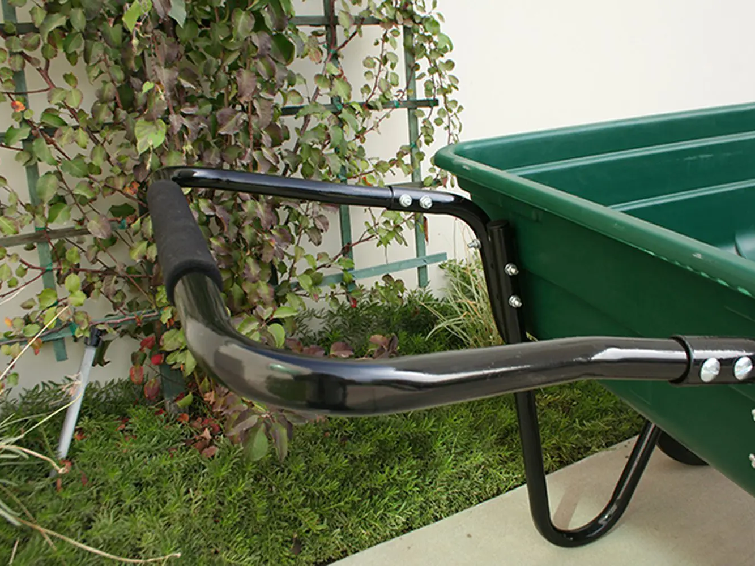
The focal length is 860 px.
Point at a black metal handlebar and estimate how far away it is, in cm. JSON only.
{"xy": [372, 376], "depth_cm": 70.4}
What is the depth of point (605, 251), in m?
1.022
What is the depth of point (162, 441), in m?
1.733
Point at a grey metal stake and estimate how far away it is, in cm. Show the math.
Position in the image: (80, 393)
Edges: (61, 457), (97, 326)
Size in the image = sqrt((97 - 61)^2 + (457 - 326)^2) = 136 px
True size: about 26.2 cm
Distance = focal length * true size / size in the image = 860 * 26.2 / 136 = 165.7 cm
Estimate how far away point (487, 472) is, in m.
1.689
